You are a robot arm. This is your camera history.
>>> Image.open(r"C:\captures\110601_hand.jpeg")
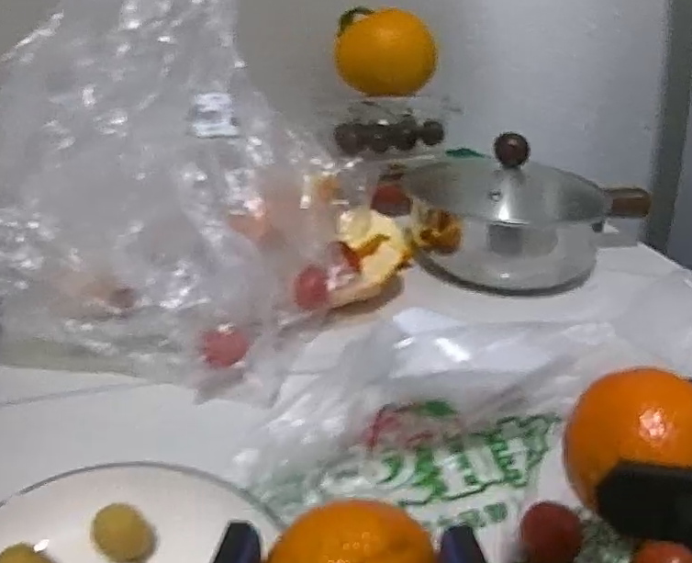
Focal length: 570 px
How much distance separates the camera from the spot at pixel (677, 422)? Around 11.2 centimeters
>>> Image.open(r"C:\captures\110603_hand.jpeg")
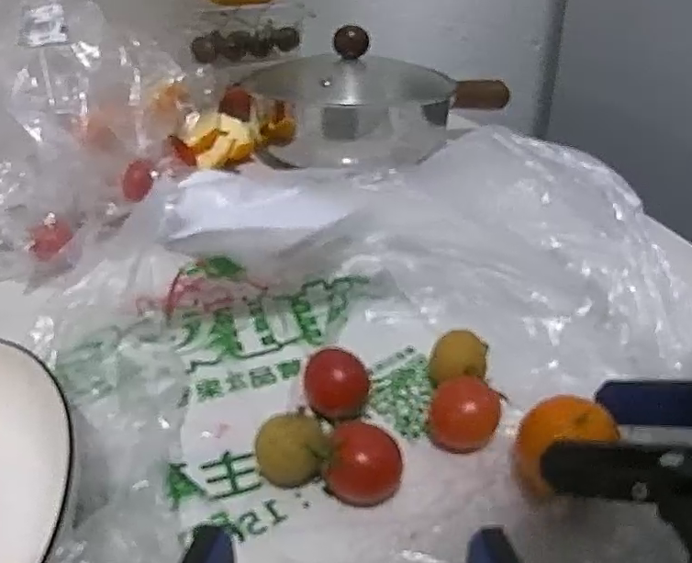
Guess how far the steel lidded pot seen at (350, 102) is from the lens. Around 38.2 centimeters
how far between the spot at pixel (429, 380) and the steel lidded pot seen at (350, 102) Around 22.5 centimeters
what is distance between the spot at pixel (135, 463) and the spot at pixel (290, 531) Around 6.8 centimeters
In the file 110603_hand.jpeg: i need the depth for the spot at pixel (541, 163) Around 25.6 centimeters
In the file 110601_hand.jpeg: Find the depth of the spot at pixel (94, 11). Around 25.8 centimeters
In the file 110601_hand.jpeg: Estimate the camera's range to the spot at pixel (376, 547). Around 10.3 centimeters
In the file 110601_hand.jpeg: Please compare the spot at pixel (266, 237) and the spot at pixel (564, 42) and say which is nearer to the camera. The spot at pixel (266, 237)
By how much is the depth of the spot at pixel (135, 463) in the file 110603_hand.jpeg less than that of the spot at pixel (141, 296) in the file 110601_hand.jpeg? 11.8 centimeters
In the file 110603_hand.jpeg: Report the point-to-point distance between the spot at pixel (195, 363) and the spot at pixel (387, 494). Around 11.1 centimeters
